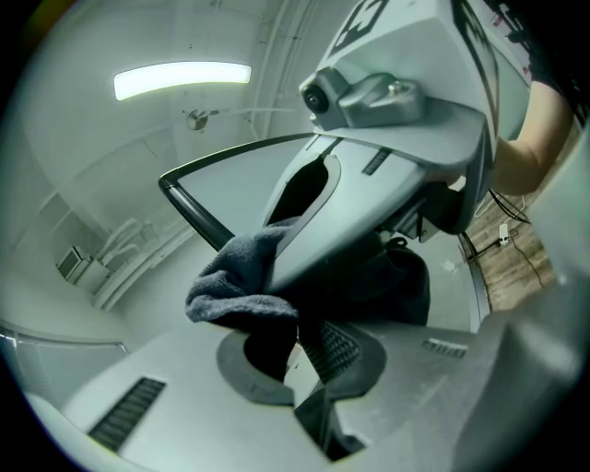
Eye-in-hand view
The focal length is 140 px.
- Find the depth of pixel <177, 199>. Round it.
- 12 centimetres
